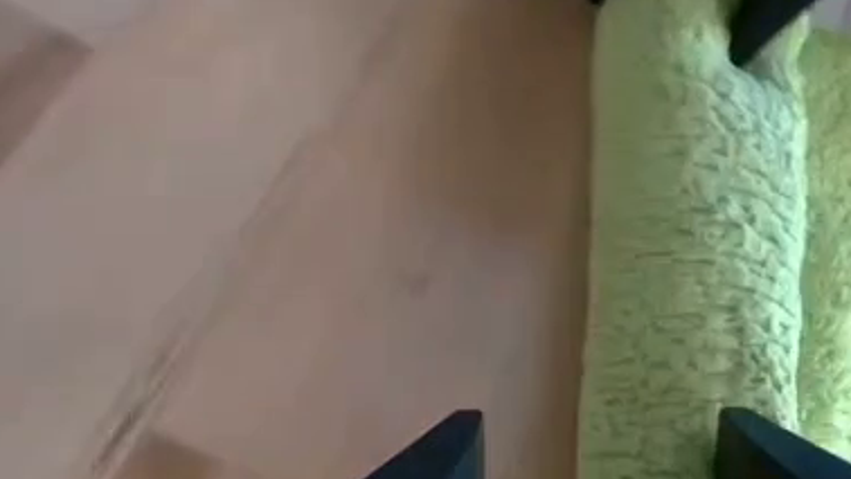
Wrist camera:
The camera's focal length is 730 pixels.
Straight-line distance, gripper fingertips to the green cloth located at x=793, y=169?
7.2 cm.
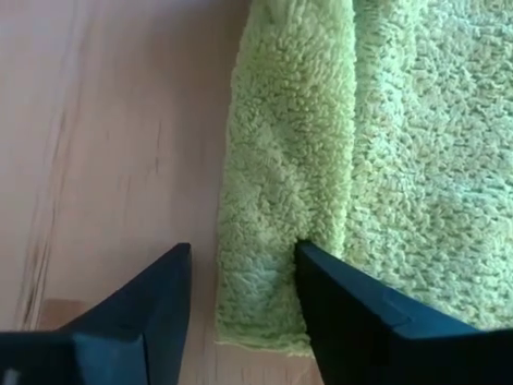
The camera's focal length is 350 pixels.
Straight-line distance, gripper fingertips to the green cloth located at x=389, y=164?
5.7 cm.
